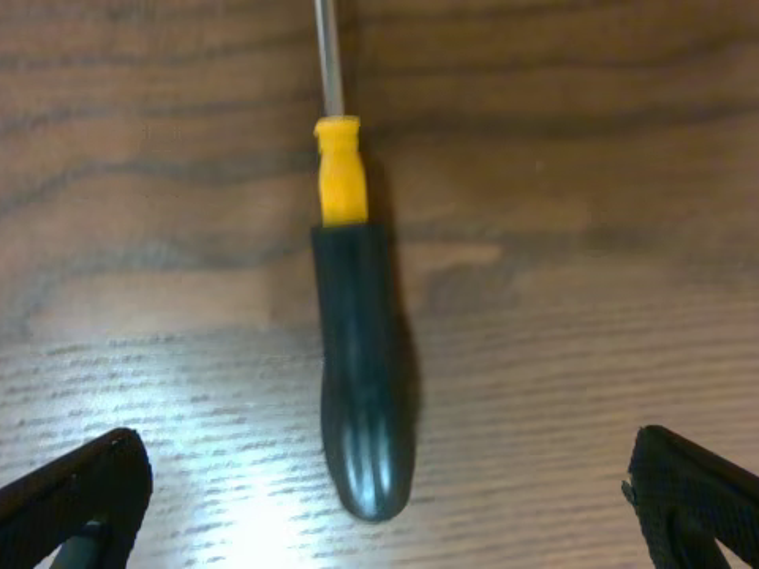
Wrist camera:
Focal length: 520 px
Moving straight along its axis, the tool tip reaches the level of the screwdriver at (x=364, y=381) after 3.0 centimeters.
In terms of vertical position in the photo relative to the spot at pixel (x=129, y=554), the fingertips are further up.
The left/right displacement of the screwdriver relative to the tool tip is 0.4 centimeters left.
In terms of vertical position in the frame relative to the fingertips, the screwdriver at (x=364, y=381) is further up.
